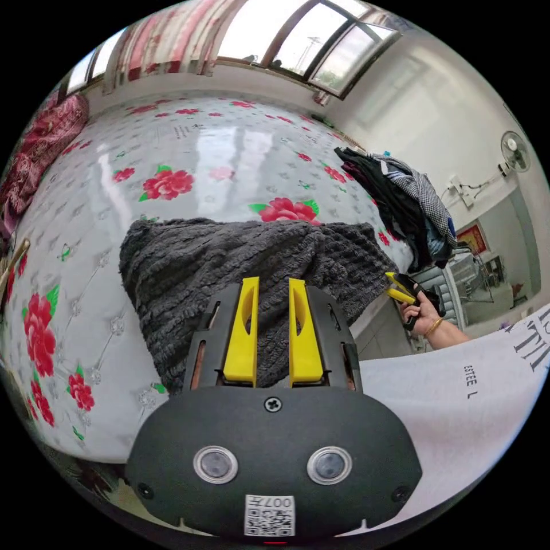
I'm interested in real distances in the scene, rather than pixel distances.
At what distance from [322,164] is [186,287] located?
92.3cm

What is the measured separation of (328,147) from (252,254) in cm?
130.0

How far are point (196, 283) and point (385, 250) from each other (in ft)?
2.47

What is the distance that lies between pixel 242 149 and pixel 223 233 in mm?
570

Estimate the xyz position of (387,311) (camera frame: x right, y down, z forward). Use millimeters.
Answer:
(1348, 392, 1693)

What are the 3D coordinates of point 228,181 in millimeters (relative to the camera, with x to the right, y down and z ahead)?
(-156, -309, 445)

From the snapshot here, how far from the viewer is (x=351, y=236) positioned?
17.51 inches

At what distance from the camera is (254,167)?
1.705 ft

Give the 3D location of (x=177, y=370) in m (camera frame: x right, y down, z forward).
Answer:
(-0.144, 0.131, 0.184)

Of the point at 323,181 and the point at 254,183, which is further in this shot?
the point at 323,181

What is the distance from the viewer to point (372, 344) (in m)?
1.42

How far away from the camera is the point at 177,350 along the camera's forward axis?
19.3 centimetres

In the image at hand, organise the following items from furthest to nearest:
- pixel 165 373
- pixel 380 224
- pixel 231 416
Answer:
pixel 380 224 → pixel 165 373 → pixel 231 416

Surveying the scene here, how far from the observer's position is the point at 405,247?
0.75 m

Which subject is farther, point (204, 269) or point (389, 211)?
point (389, 211)

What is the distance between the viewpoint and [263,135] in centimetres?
67.3

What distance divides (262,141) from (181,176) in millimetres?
493

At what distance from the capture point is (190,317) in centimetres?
20.6

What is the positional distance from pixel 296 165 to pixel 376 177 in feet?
1.95

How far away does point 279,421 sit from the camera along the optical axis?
4.1cm

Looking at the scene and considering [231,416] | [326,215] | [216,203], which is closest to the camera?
[231,416]

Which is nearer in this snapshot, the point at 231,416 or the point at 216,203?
the point at 231,416

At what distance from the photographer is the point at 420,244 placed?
735 mm
